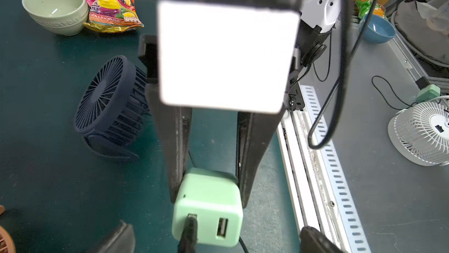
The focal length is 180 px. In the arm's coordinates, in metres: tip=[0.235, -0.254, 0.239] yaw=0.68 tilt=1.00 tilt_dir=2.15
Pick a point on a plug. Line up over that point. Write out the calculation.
Plug: pixel (207, 208)
Spot straight below the gripper: (213, 236)
Offset right in the picture ≈ -0.005 m
Offset up in the picture ≈ 0.013 m
Picture right, in the arm's axes = (cos(yaw), sin(yaw)) = (cos(0.68), sin(0.68)) = (0.778, 0.629)
Picture up, in the arm's axes = (-sin(yaw), cos(yaw)) = (-0.629, 0.778)
Move = offset right × picture right + offset up × picture up = -0.005 × (0.778, 0.629) + 0.013 × (-0.629, 0.778) = (-0.012, 0.007) m
Goal = tip + move = (0.235, -0.254) + (-0.012, 0.007) = (0.223, -0.247) m
Distance to move = √((-0.012)² + 0.007²) = 0.014 m
Lined up before moving (within 0.02 m)? 0.014 < 0.02, so yes
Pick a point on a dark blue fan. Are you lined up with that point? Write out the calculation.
Dark blue fan: pixel (110, 105)
Spot straight below the gripper: (213, 236)
Offset right in the picture ≈ -0.130 m
Offset up in the picture ≈ 0.150 m
Picture right, in the arm's axes = (cos(yaw), sin(yaw)) = (cos(0.68), sin(0.68)) = (0.778, 0.629)
Picture up, in the arm's axes = (-sin(yaw), cos(yaw)) = (-0.629, 0.778)
Move = offset right × picture right + offset up × picture up = -0.130 × (0.778, 0.629) + 0.150 × (-0.629, 0.778) = (-0.195, 0.035) m
Goal = tip + move = (0.235, -0.254) + (-0.195, 0.035) = (0.040, -0.219) m
Distance to move = √((-0.195)² + 0.035²) = 0.198 m
Lined up (within 0.02 m)? 0.198 ≥ 0.02, so no
